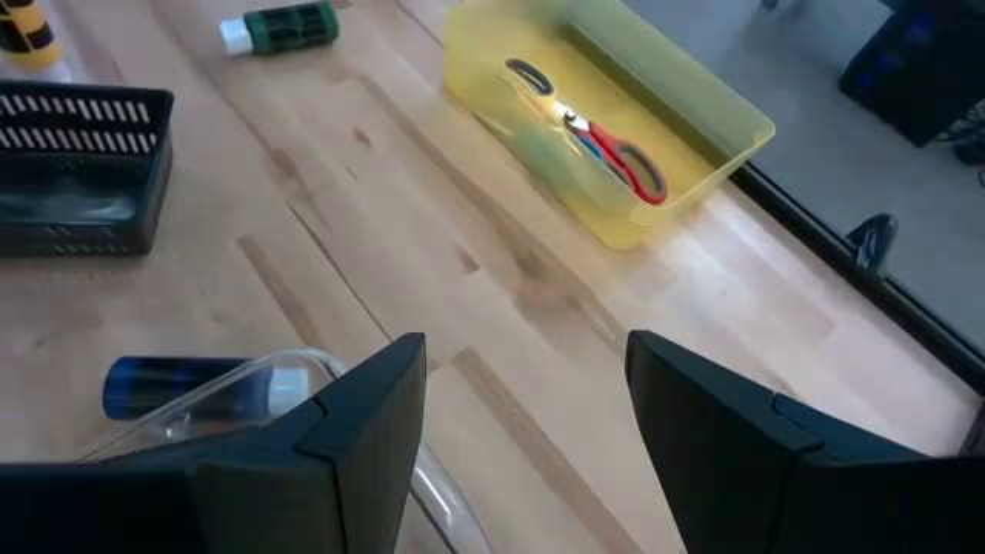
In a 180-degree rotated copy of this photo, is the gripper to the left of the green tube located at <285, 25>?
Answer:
yes
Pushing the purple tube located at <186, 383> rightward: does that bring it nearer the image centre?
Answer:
yes
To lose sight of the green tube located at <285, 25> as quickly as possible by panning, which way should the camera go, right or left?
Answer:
right
